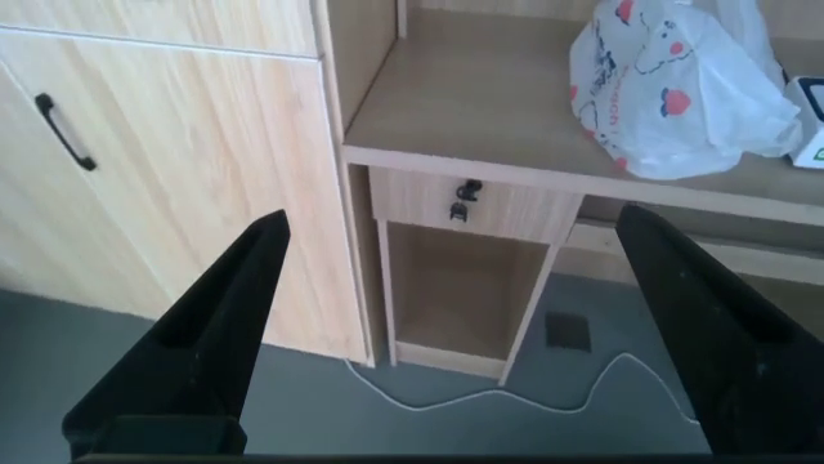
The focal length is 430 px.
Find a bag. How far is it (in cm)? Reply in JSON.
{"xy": [683, 90], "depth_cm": 40.5}
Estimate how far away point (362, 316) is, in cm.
80.8
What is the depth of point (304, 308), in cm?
80.4
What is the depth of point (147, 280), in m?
0.831
